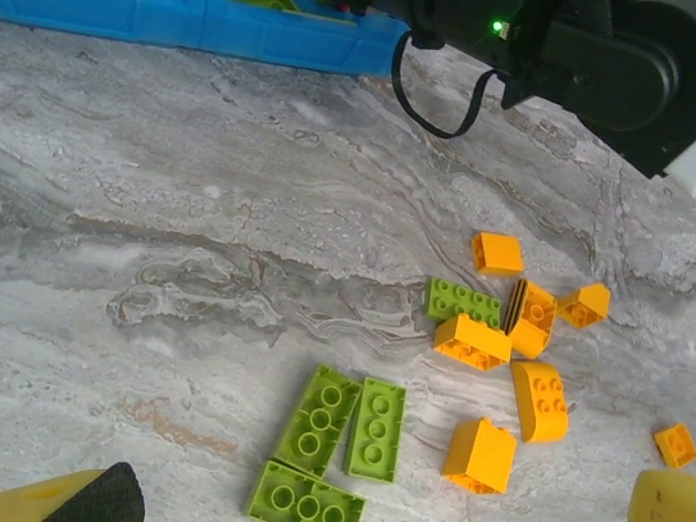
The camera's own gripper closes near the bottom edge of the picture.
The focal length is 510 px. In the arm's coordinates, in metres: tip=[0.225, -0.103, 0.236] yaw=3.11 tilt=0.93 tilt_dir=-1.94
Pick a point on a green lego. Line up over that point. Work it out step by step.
Green lego: at (291, 500)
Going straight down, the gripper lands at: (218, 515)
Error right in the picture: about 0.037 m
Error up in the picture: about 0.008 m
Picture right, in the arm's axes = (cos(yaw), sin(yaw)) = (cos(3.11), sin(3.11)) = (-1.000, 0.032)
Picture up, in the arm's axes = (-sin(yaw), cos(yaw)) = (-0.032, -1.000)
Move = error right * picture right + error up * picture up = 0.037 * (-1.000, 0.032) + 0.008 * (-0.032, -1.000) = (-0.037, -0.007) m
New position = tip + move = (0.225, -0.103) + (-0.037, -0.007) = (0.188, -0.110) m
Distance to move = sqrt((-0.037)^2 + (-0.007)^2) = 0.038 m
Lined up already (within 0.02 m)? 0.038 >= 0.02, so no
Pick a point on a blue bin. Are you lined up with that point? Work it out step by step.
Blue bin: at (317, 37)
Going straight down, the gripper lands at: (218, 515)
Error right in the picture: about 0.023 m
Error up in the picture: about 0.325 m
Picture right, in the arm's axes = (cos(yaw), sin(yaw)) = (cos(3.11), sin(3.11)) = (-1.000, 0.032)
Picture up, in the arm's axes = (-sin(yaw), cos(yaw)) = (-0.032, -1.000)
Move = error right * picture right + error up * picture up = 0.023 * (-1.000, 0.032) + 0.325 * (-0.032, -1.000) = (-0.033, -0.324) m
New position = tip + move = (0.225, -0.103) + (-0.033, -0.324) = (0.192, -0.427) m
Distance to move = sqrt((-0.033)^2 + (-0.324)^2) = 0.326 m
Lined up (within 0.02 m)? 0.326 >= 0.02, so no
